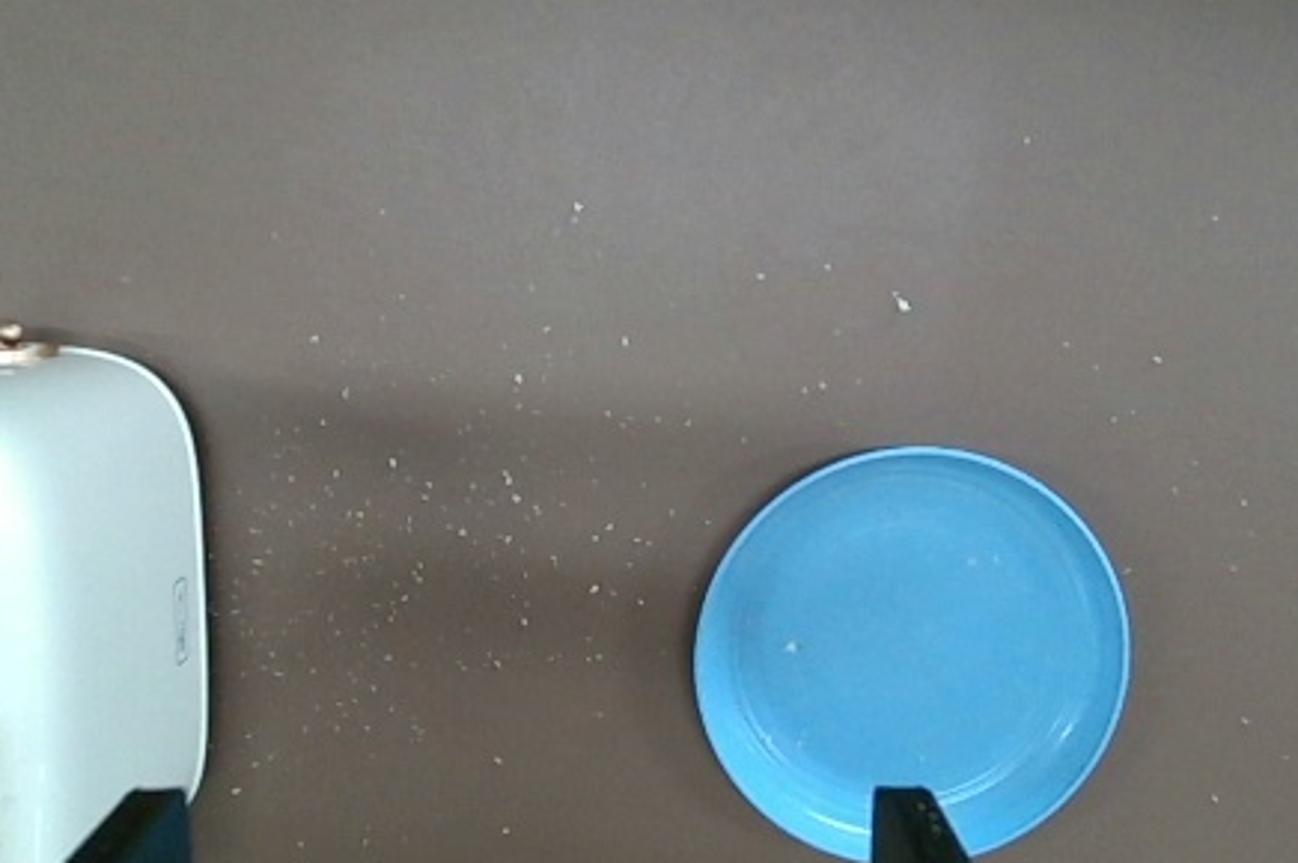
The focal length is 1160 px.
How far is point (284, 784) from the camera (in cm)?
55.1
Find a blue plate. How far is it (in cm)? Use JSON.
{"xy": [912, 623], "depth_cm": 53.9}
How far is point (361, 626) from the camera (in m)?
0.543
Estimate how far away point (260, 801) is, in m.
0.551
